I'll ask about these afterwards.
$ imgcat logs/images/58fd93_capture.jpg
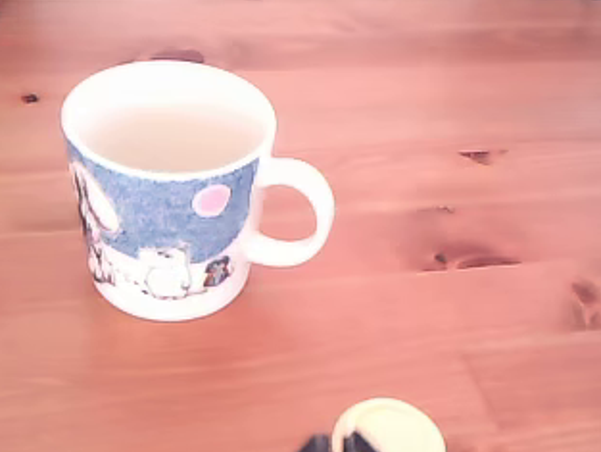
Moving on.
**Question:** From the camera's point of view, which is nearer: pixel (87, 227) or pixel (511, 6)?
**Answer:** Pixel (87, 227).

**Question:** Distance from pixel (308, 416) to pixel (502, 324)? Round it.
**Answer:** 11 cm.

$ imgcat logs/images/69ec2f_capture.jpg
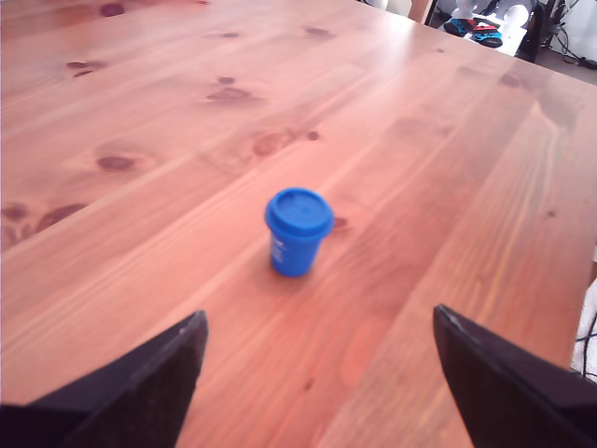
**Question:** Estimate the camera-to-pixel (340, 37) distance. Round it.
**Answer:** 51 cm.

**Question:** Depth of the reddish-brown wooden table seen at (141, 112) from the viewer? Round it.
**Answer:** 34 cm.

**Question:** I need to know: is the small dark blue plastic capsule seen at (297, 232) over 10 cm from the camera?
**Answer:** Yes.

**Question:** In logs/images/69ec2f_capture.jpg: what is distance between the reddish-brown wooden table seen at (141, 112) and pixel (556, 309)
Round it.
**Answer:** 32 cm.

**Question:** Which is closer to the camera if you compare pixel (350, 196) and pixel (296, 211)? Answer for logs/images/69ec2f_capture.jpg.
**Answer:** Pixel (296, 211).

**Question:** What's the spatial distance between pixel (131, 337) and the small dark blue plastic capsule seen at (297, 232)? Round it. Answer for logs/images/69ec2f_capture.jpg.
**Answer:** 9 cm.

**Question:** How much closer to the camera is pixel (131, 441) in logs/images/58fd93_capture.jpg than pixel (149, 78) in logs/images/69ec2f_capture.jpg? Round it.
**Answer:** 5 cm.

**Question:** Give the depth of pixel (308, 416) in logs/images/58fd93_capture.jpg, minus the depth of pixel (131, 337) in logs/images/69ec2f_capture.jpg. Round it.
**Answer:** 14 cm.

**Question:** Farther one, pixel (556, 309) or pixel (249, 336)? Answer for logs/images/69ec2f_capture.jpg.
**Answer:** Pixel (556, 309).

